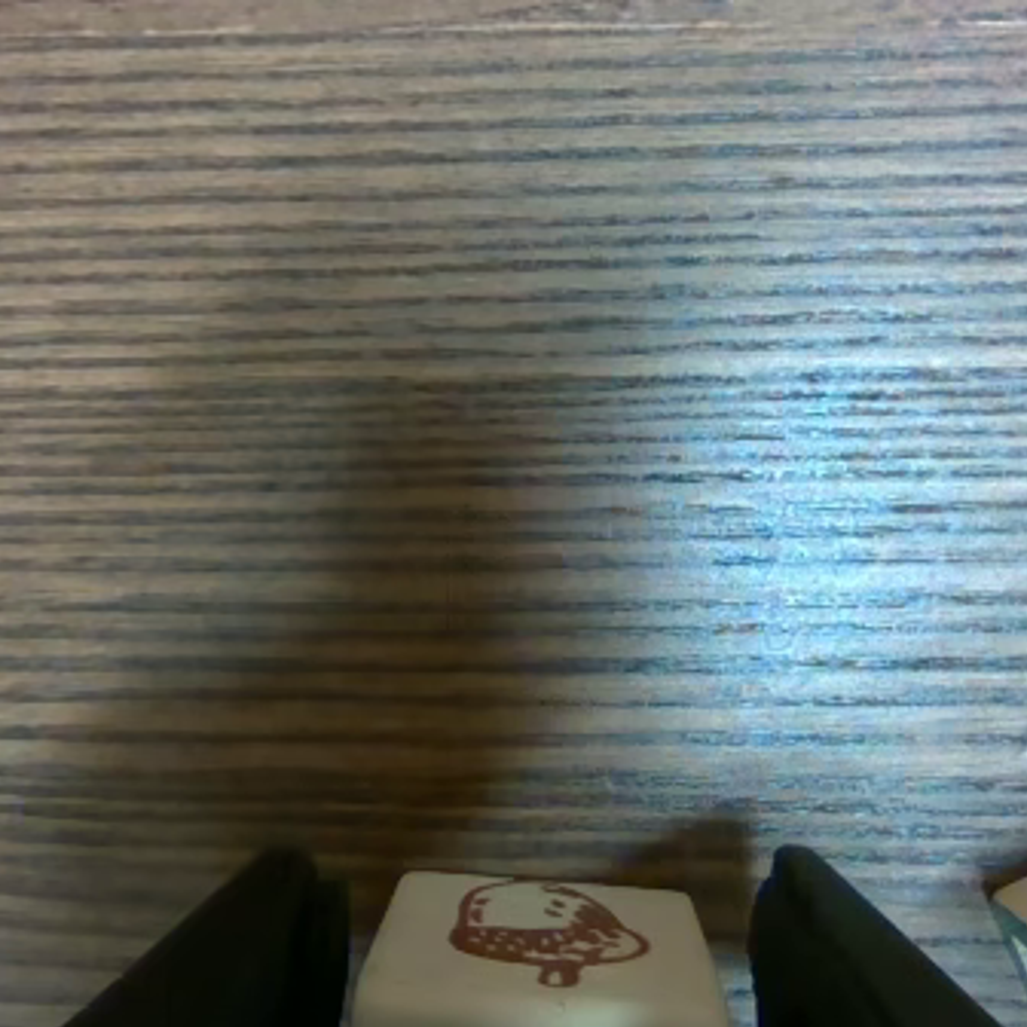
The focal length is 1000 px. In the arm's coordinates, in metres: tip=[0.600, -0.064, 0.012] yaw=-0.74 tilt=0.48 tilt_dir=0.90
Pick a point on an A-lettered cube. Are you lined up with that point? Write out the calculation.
A-lettered cube: pixel (536, 982)
Spot straight below the gripper: (506, 903)
Gap right in the image ~ 0.003 m
Gap up in the image ~ -0.002 m
Image right, in the arm's axes = (cos(yaw), sin(yaw)) = (cos(-0.74), sin(-0.74)) = (0.738, -0.674)
Image up, in the arm's axes = (-sin(yaw), cos(yaw)) = (0.674, 0.738)
Move = gap right * image right + gap up * image up = 0.003 * (0.738, -0.674) + (-0.002) * (0.674, 0.738) = (0.001, -0.003) m
New position = tip + move = (0.600, -0.064) + (0.001, -0.003) = (0.601, -0.067) m
Distance to move = sqrt(0.001**2 + (-0.003)**2) = 0.003 m
Lined up (within 0.02 m)? 0.003 < 0.02, so yes
